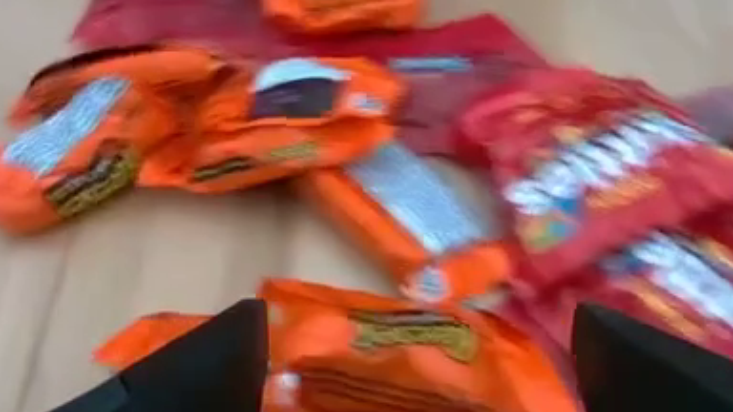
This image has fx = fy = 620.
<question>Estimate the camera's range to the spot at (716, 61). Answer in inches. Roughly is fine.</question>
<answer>~8 in.</answer>
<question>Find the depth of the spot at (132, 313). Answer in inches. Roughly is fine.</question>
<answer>~7 in.</answer>
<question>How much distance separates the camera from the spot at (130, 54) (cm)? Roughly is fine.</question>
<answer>~21 cm.</answer>
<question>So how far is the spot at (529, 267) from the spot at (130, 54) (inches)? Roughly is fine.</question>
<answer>~6 in.</answer>
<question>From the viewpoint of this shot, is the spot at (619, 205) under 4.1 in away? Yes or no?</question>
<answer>No.</answer>
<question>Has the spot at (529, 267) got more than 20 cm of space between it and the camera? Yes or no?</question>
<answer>No.</answer>
